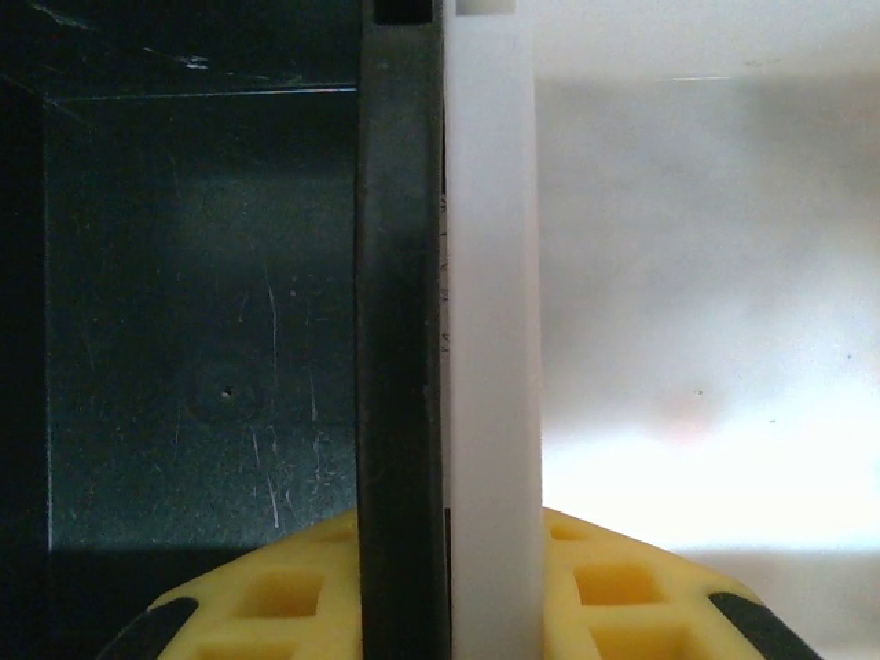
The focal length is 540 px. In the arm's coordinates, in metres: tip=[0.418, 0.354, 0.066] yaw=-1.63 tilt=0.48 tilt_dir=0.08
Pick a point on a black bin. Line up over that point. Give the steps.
Black bin: pixel (194, 345)
Going straight down, the gripper lands at: (450, 534)
Gap right in the picture ≈ -0.069 m
Gap up in the picture ≈ 0.034 m
Picture right, in the arm's axes = (cos(yaw), sin(yaw)) = (cos(-1.63), sin(-1.63)) = (-0.059, -0.998)
Picture up, in the arm's axes = (-sin(yaw), cos(yaw)) = (0.998, -0.059)
Move = gap right × picture right + gap up × picture up = -0.069 × (-0.059, -0.998) + 0.034 × (0.998, -0.059) = (0.038, 0.067) m
New position = tip + move = (0.418, 0.354) + (0.038, 0.067) = (0.456, 0.421) m
Length of the move = √(0.038² + 0.067²) = 0.077 m
Already lined up (within 0.02 m)? 0.077 ≥ 0.02, so no
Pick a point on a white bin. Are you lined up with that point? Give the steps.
White bin: pixel (688, 275)
Going straight down, the gripper lands at: (450, 534)
Gap right in the picture ≈ 0.058 m
Gap up in the picture ≈ 0.050 m
Picture right, in the arm's axes = (cos(yaw), sin(yaw)) = (cos(-1.63), sin(-1.63)) = (-0.059, -0.998)
Picture up, in the arm's axes = (-sin(yaw), cos(yaw)) = (0.998, -0.059)
Move = gap right × picture right + gap up × picture up = 0.058 × (-0.059, -0.998) + 0.050 × (0.998, -0.059) = (0.046, -0.061) m
New position = tip + move = (0.418, 0.354) + (0.046, -0.061) = (0.464, 0.293) m
Length of the move = √(0.046² + (-0.061)²) = 0.076 m
Lined up (within 0.02 m)? 0.076 ≥ 0.02, so no
